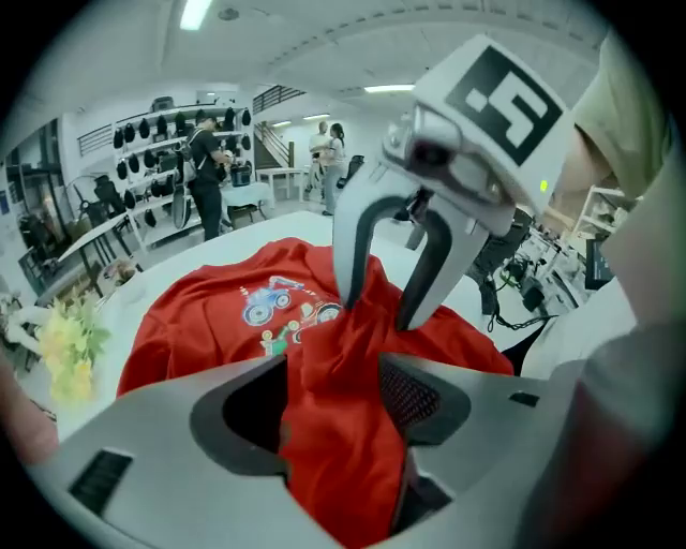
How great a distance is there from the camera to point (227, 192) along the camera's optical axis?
153.2cm

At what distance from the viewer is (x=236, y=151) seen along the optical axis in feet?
6.430

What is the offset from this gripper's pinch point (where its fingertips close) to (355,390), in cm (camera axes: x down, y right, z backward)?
(6.3, 0.8, -3.1)

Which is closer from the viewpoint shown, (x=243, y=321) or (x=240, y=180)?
(x=243, y=321)

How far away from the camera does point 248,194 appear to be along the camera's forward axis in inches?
69.02

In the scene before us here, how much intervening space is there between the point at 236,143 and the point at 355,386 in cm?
319.9

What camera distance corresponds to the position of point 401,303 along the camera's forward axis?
0.134m

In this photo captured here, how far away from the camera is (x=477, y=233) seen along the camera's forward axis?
0.104 m

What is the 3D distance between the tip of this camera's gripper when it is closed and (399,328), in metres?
0.049

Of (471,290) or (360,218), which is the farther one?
(471,290)

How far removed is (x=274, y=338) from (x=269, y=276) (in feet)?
0.400

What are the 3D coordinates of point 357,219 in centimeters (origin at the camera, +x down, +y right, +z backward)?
(-4.1, 1.4, -11.7)

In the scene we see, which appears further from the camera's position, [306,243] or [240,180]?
[240,180]

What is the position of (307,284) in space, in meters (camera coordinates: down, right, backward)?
(0.017, -0.053, -0.263)

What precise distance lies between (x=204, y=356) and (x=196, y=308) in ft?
0.288

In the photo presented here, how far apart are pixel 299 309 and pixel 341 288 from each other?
11.5 centimetres

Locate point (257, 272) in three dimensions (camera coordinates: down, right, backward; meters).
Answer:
(-0.003, -0.140, -0.261)

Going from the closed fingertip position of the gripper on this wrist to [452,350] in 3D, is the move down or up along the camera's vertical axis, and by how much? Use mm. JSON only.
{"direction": "down", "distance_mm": 47}

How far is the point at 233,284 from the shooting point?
0.789ft

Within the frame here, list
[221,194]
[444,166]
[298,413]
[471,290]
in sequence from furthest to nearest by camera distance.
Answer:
[221,194]
[471,290]
[298,413]
[444,166]

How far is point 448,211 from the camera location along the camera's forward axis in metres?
0.105

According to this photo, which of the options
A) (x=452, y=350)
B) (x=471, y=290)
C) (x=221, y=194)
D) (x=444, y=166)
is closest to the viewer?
(x=444, y=166)

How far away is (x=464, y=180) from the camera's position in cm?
9.3

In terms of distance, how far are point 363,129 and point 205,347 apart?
6010mm

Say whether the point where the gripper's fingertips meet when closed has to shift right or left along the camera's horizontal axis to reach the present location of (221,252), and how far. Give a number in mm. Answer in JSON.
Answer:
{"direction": "left", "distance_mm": 284}

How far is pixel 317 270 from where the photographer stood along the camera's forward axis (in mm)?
276

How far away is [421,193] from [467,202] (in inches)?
1.49
